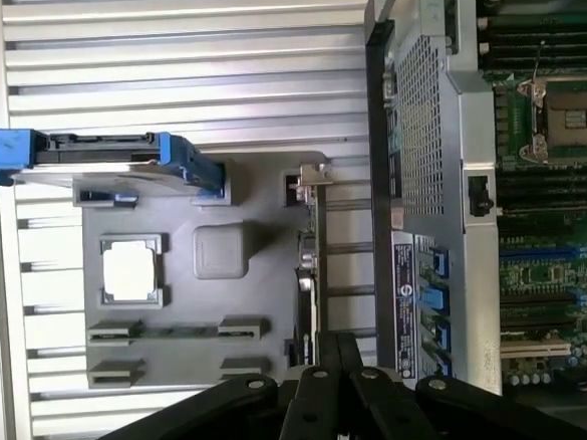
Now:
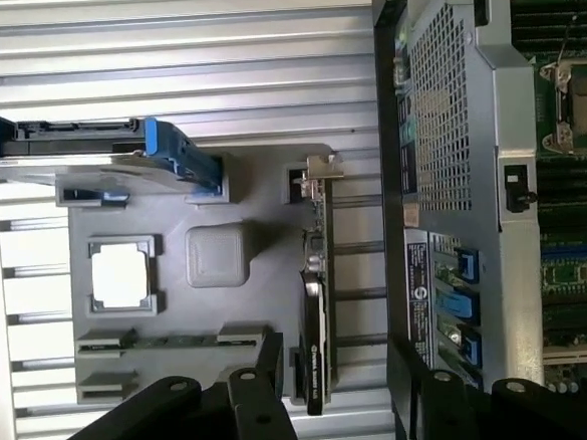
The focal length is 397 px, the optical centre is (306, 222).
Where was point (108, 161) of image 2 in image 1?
[127, 168]
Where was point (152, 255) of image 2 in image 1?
[159, 252]
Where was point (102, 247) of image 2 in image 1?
[113, 244]
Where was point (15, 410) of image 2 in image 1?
[30, 394]
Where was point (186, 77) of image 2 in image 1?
[192, 89]
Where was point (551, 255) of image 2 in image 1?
[527, 256]
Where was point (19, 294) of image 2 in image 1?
[35, 287]
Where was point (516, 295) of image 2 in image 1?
[477, 288]
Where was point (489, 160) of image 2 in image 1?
[456, 171]
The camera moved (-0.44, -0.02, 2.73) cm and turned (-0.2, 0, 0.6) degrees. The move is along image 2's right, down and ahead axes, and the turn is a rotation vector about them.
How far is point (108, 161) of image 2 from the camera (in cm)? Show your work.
Same point in image 1: (127, 168)
Lens distortion: small
Corrected for the turn = (127, 168) rotated by (0.2, 0, -0.6) degrees = (126, 168)
Disparity in x = 126 - 108 = 18 px
Pixels from centre = 126 - 306 = -180 px
Depth = (focal length * move right - pixels from centre * move ahead) / disparity = (397 * (-0.44) - (-180) * 2.73) / 18 = (-174.68 - (-491.4)) / 18 = 316.72 / 18 = 17.6 cm
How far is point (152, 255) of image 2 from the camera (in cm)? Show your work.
Same point in image 1: (159, 252)
Lens distortion: small
Corrected for the turn = (159, 252) rotated by (0.2, 0, -0.6) degrees = (159, 252)
Disparity in x = 159 - 152 = 7 px, too small to triangulate
Estimated depth ~ 31.4 cm
